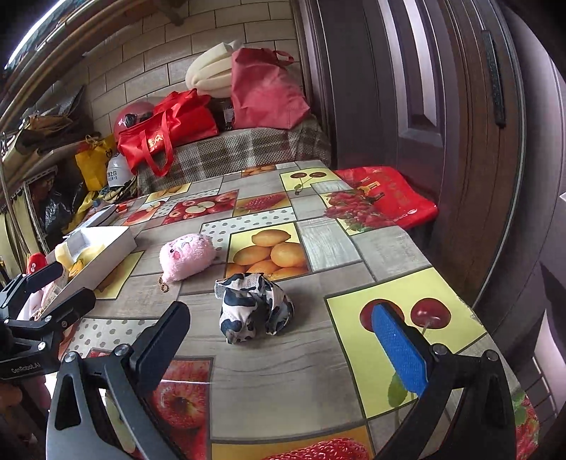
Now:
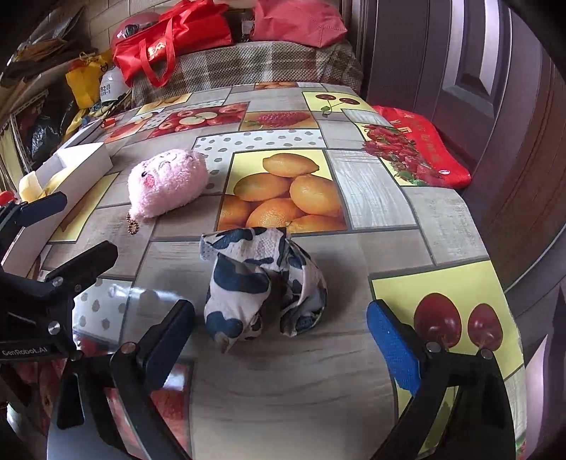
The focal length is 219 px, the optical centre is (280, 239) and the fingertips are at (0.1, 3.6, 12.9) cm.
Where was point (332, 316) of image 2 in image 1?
[301, 322]
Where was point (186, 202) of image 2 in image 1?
[202, 269]
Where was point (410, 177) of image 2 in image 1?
[359, 227]
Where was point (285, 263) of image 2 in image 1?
[263, 290]
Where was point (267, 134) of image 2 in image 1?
[254, 217]
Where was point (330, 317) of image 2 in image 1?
[300, 322]
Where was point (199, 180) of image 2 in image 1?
[209, 254]
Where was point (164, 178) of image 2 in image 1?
[186, 253]
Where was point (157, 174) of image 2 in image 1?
[181, 251]
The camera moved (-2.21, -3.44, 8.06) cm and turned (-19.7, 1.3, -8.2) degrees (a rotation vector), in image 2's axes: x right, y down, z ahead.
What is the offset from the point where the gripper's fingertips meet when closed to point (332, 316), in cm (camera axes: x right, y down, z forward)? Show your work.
In image 1: (301, 322)
Lens distortion: small
With the camera's turn undone = (301, 322) rotated by (19.7, -1.3, 8.2) degrees = (289, 245)
Disparity in y = 245 − 316 = -71 px
Pixels from centre = 245 − 239 = 6 px
Depth = (focal length × move down − pixels from centre × move ahead) ÷ disparity = (219 × (-3.44) − 6 × 8.06) ÷ (-71) = (-753.36 − 48.36) ÷ (-71) = -801.72 ÷ (-71) = 11.3 cm
Right of the camera ≈ 2.9 cm
Down from the camera ≈ 4.2 cm
Offset = (right, down, depth) − fingertips = (2.9, 4.2, 11.3) − (0.1, 3.6, 12.9) = (2.8, 0.6, -1.6) cm
Between the fingers? maybe
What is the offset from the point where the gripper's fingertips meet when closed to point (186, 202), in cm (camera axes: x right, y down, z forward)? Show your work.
In image 1: (202, 269)
Lens distortion: too large to triangulate
Depth by eye ≈ 16.7 cm
Right of the camera ≈ -7.7 cm
Down from the camera ≈ -3.1 cm
Offset = (right, down, depth) − fingertips = (-7.7, -3.1, 16.7) − (0.1, 3.6, 12.9) = (-7.8, -6.7, 3.8) cm
Between the fingers? no
